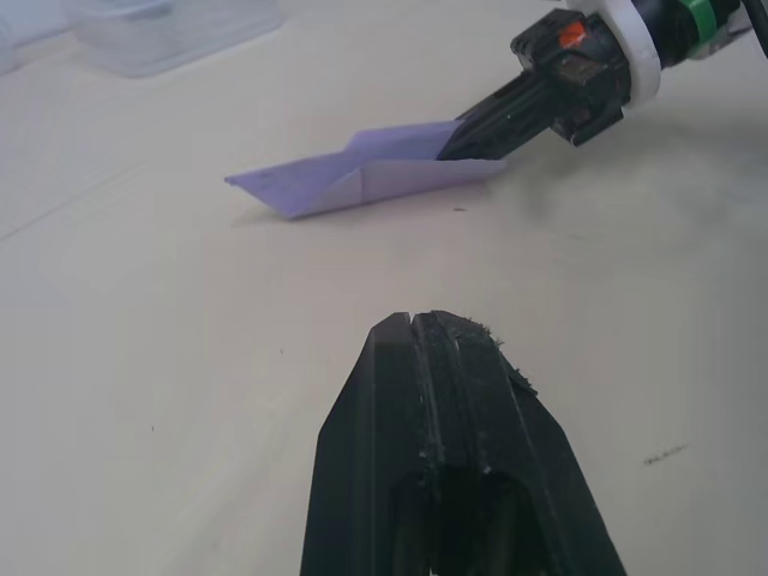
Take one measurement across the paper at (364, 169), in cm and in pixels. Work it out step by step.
Real span ~ 3.7 cm
Edges: (358, 133), (371, 202)
Apparent span = sqrt((371 - 358)**2 + (202 - 133)**2) = 70 px
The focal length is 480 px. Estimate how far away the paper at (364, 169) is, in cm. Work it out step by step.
Distance = focal length * real span / apparent span = 480 * 3.7 / 70 = 25.4 cm
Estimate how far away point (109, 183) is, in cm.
32.2
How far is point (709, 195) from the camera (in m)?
0.245
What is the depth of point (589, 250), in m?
0.225
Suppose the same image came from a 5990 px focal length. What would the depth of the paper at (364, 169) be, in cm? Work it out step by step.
Distance = focal length * real span / apparent span = 5990 * 3.7 / 70 = 316.6 cm
